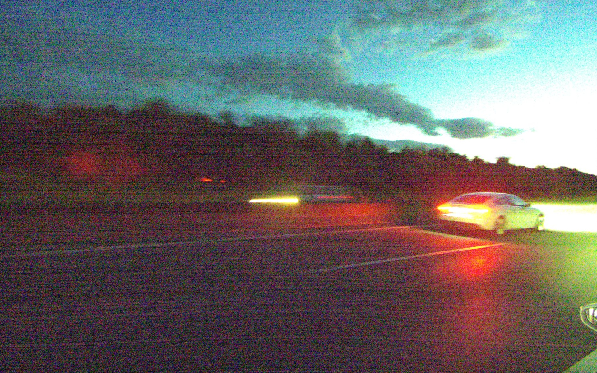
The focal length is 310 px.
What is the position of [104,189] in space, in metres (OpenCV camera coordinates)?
(-17.99, 0.03, 28.06)

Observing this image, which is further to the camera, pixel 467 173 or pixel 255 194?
pixel 467 173

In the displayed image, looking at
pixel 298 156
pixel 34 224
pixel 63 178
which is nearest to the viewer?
pixel 34 224

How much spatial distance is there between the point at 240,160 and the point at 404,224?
93.8 feet

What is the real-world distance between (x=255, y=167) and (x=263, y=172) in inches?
64.3

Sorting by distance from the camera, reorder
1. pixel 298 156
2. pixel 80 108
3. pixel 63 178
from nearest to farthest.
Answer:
1. pixel 63 178
2. pixel 80 108
3. pixel 298 156

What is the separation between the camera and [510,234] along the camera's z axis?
34.6ft

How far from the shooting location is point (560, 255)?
7.16 m

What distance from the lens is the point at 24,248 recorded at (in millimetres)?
6686

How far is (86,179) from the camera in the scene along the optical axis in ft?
93.7

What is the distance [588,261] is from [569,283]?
238 cm

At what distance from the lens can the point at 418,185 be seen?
52523 millimetres

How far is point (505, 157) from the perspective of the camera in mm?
70308

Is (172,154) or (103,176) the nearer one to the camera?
(103,176)

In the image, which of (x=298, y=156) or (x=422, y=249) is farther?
(x=298, y=156)

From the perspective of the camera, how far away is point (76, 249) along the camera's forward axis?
22.1 ft

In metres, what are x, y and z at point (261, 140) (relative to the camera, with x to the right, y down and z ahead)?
(-5.94, -7.05, 46.20)

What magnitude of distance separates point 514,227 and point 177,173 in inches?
1230

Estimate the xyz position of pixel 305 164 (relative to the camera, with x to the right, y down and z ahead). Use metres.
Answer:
(0.68, -3.08, 40.68)

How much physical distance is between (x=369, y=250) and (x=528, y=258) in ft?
11.5

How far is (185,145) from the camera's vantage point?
36093mm

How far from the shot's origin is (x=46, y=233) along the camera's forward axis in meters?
7.27

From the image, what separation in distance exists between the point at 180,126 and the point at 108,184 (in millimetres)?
12091
